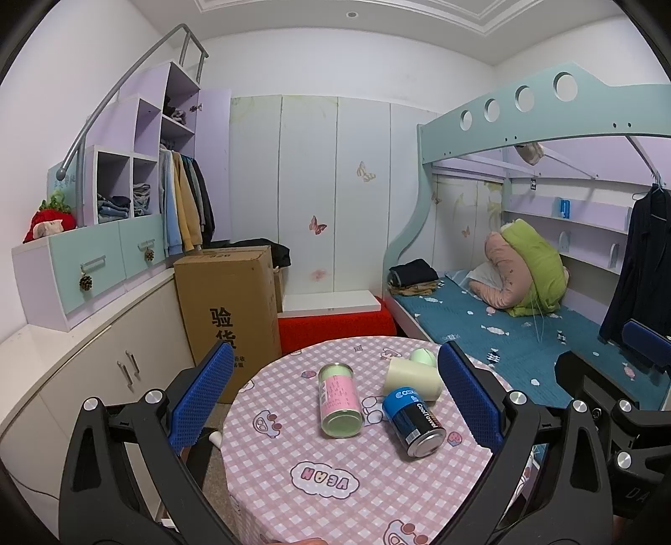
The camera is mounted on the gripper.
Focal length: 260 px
1. please estimate depth for the blue-and-black can at pixel column 413, row 424
I need it in meters.
about 0.30 m
2. From the camera's point of view, is the bunk bed at pixel column 524, row 319 more than 2 m away? (Y/N)
N
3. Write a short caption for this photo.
A robot gripper faces a small round table holding drinks containers in a bedroom with pastel furniture.
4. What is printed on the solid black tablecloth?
The tablecloth isn't solid black; it is pink and white checked, with cartoon pictures and lettering on it.
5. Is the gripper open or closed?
The gripper is open, with a wide gap between its blue pads.
6. Of pixel column 267, row 467 and the spot at pixel column 336, row 325, which lies nearer to the camera?
pixel column 267, row 467
